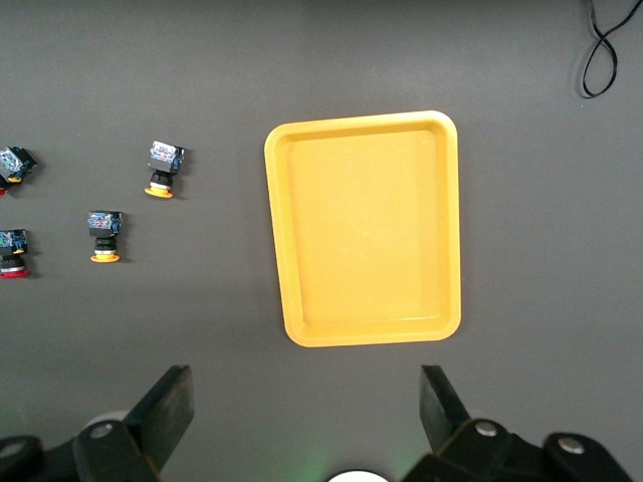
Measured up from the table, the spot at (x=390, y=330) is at 1.6 cm.
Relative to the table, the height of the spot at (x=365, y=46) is 0.0 cm.
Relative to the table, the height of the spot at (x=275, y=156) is 3.1 cm.
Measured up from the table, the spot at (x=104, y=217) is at 2.1 cm.
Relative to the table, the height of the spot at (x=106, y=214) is 1.8 cm.
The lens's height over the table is 58.0 cm.
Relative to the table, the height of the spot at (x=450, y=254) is 2.1 cm.
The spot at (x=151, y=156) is 2.0 cm above the table.
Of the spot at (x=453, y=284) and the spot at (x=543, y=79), the spot at (x=543, y=79) is lower.
